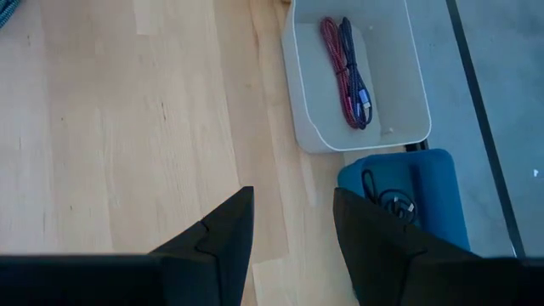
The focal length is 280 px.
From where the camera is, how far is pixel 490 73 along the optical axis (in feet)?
5.185

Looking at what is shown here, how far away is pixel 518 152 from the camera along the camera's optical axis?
154.0cm

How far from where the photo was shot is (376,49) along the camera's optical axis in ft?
1.208

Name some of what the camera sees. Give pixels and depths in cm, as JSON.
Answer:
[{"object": "white bin", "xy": [361, 77], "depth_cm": 38.2}]

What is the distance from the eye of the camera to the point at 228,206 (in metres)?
0.085

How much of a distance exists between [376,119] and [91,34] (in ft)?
1.201

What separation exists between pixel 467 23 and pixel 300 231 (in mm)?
1891

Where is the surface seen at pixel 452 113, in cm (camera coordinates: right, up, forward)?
(97.9, 20.5, 147.1)

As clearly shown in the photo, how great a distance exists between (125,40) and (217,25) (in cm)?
10.9

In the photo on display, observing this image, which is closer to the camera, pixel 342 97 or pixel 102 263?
pixel 102 263

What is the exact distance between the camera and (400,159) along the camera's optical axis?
0.342 metres

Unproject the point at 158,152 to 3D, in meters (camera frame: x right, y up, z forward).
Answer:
(-0.125, -0.001, 0.308)

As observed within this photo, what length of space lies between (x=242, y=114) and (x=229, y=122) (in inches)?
0.78

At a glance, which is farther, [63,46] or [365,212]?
[63,46]

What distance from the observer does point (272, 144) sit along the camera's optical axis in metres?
0.341

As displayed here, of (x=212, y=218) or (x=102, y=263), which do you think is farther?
(x=212, y=218)

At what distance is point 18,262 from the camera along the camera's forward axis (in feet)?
0.110

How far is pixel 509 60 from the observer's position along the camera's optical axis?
1634 mm
